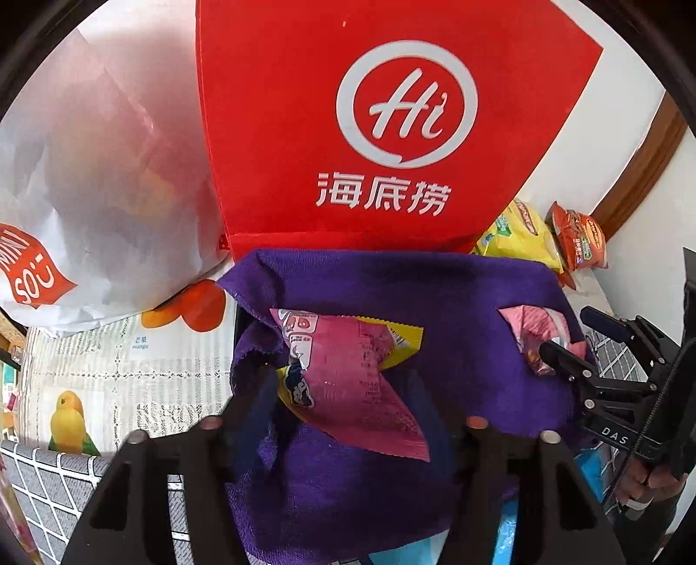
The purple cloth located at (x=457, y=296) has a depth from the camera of 9 inches.
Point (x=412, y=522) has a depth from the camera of 5 inches.
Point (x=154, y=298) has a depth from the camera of 7 inches.
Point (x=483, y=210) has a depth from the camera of 7 inches.
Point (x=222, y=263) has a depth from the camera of 9 inches.
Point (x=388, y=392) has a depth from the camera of 5 inches.
